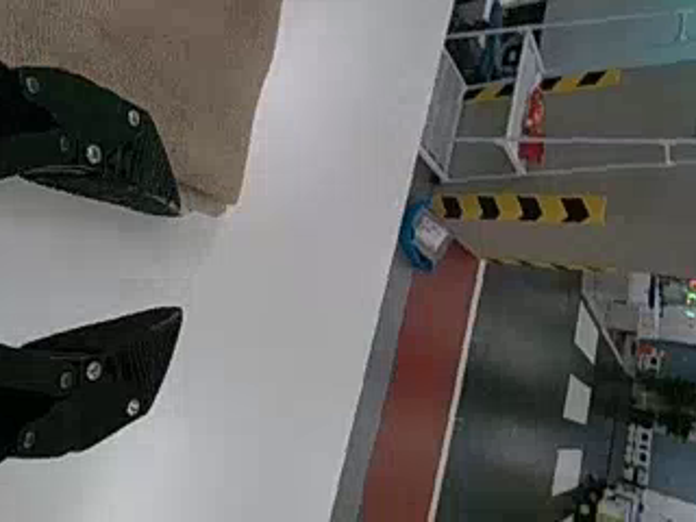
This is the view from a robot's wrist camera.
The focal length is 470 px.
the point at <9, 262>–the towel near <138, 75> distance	13 cm
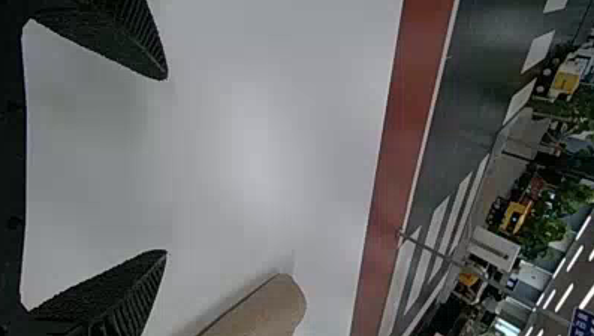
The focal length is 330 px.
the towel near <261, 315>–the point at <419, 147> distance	294 cm
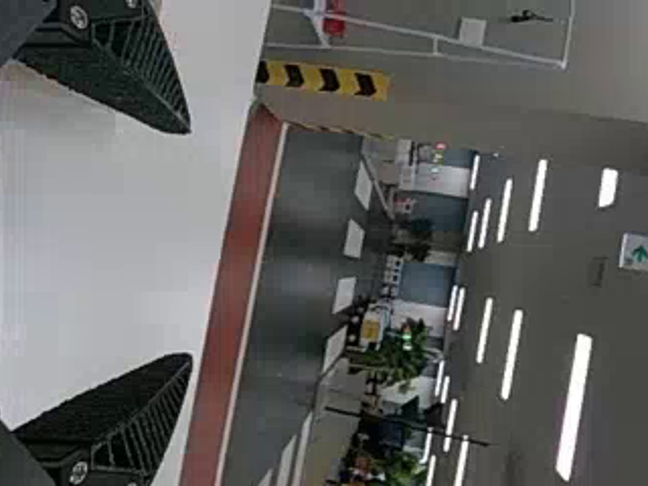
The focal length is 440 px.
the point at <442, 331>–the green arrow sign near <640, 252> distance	1055 cm
